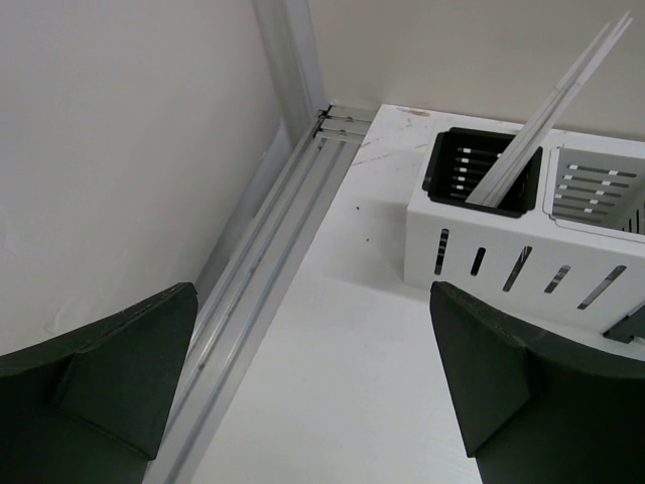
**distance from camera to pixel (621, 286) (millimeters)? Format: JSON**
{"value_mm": 293}

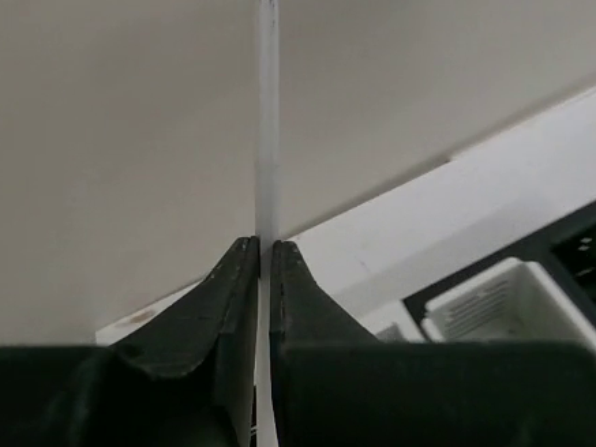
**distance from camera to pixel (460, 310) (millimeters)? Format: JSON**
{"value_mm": 377}

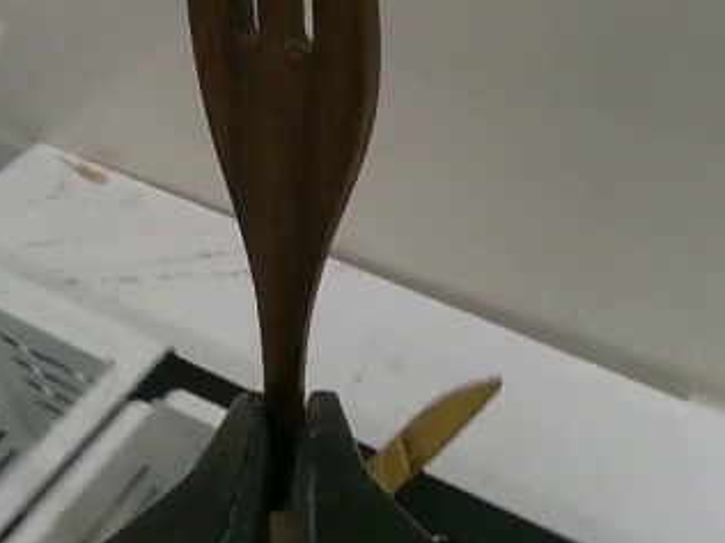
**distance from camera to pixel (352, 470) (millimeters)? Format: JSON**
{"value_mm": 105}

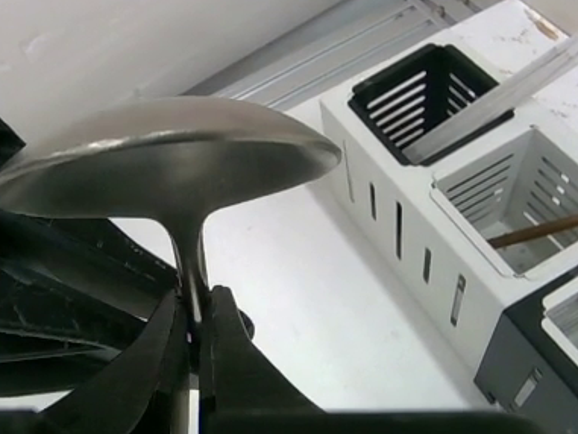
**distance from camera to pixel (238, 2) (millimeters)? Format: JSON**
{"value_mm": 667}

